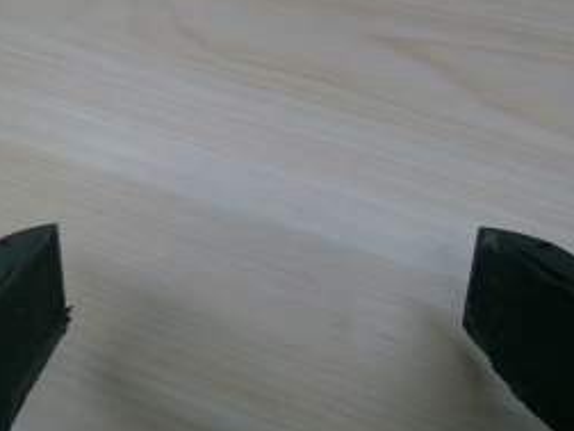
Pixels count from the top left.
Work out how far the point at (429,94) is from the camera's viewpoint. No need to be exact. Approx. 6 inches.
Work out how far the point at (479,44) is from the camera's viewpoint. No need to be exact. Approx. 6 inches.
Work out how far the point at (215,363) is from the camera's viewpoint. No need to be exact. Approx. 4 inches.
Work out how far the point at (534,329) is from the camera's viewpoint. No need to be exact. Approx. 3 inches.
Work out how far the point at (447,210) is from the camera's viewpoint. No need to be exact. Approx. 5 inches.
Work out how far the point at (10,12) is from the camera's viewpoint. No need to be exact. Approx. 6 inches.
